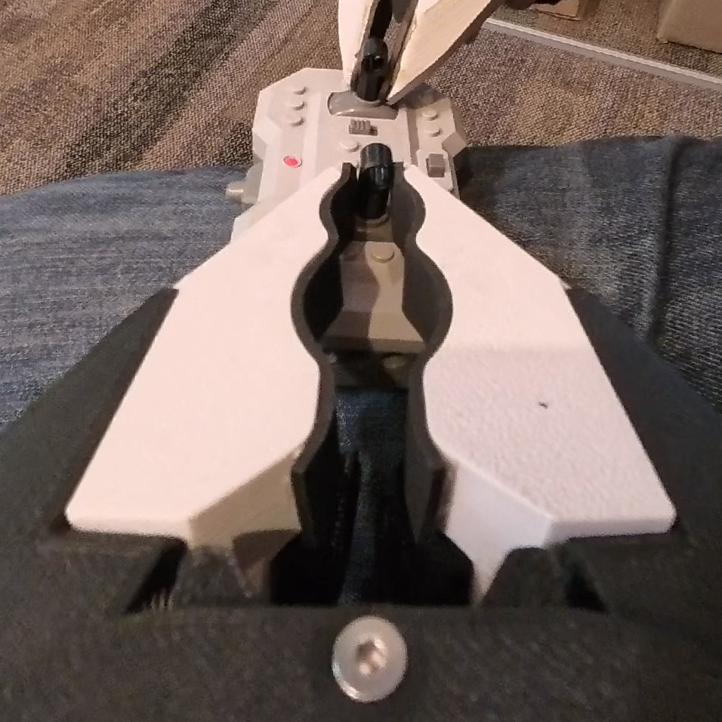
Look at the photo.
what's the gap in depth from the spot at x=586, y=334 to the spot at x=58, y=234
4.3 inches
Is it the case that the spot at x=615, y=295 lies farther from the camera than the spot at x=376, y=276? Reply YES or NO.
YES
What's the extra depth of the grey studded control box at x=279, y=135 beyond the spot at x=609, y=461?
3.4 inches
how much behind the spot at x=284, y=488 is the spot at x=689, y=26
39.8 inches
